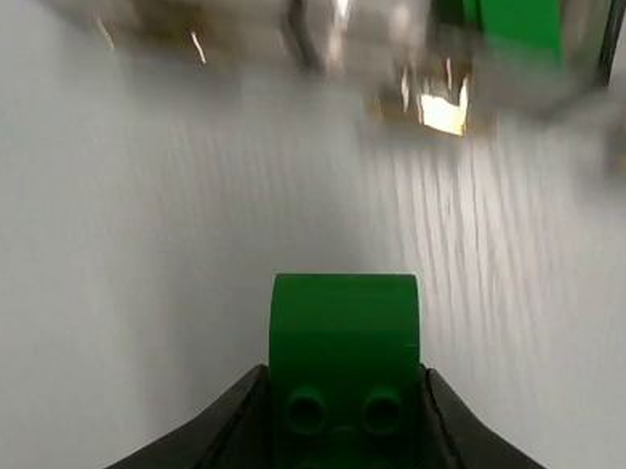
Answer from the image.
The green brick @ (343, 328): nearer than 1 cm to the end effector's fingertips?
Nope
